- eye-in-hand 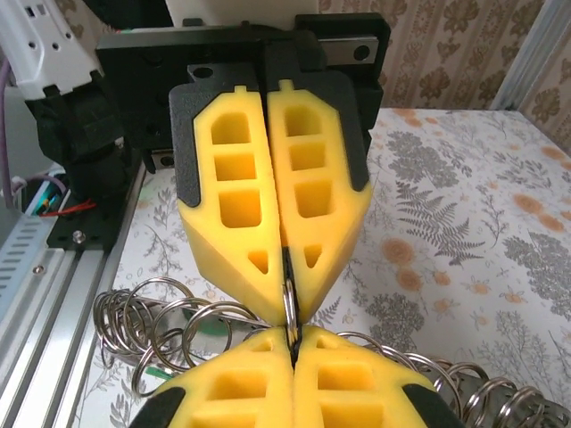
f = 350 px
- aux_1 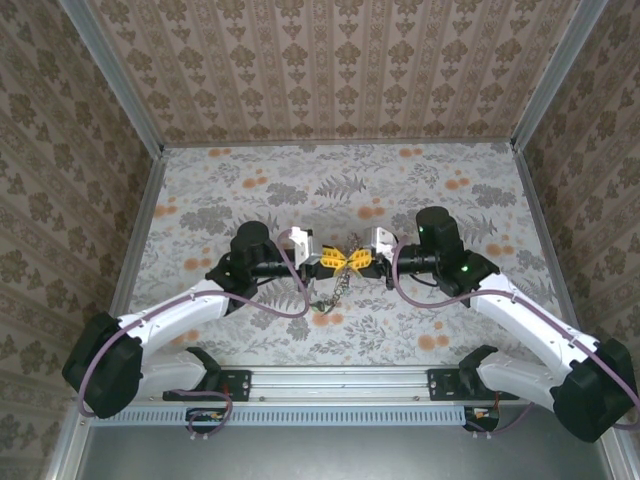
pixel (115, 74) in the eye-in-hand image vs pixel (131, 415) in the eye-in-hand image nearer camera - Pixel (115, 74) in the eye-in-hand image
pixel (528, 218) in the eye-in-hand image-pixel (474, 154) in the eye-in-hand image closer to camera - Pixel (528, 218) in the eye-in-hand image
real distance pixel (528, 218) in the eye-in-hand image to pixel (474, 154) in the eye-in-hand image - 15.1 cm
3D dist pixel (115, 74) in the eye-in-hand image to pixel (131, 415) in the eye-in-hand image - 27.4 cm
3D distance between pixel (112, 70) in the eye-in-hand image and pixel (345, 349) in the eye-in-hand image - 10.9 cm
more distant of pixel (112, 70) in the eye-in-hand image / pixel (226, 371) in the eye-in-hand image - Pixel (112, 70) in the eye-in-hand image
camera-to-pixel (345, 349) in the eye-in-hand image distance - 7.6 cm
